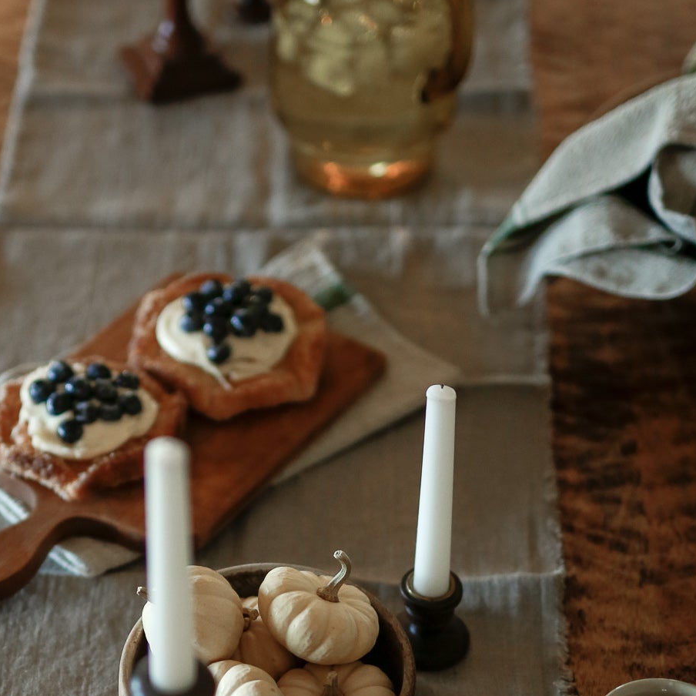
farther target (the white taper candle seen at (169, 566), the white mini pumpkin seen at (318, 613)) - The white mini pumpkin.
